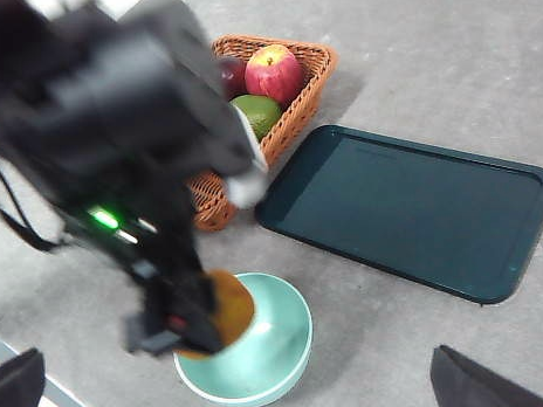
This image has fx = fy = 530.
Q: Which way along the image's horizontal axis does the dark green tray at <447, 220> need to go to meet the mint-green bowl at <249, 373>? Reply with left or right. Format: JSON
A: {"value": "left"}
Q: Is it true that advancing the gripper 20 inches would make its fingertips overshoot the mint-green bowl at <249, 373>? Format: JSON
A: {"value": true}
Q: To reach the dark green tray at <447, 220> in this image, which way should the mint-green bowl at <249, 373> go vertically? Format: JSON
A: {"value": "up"}
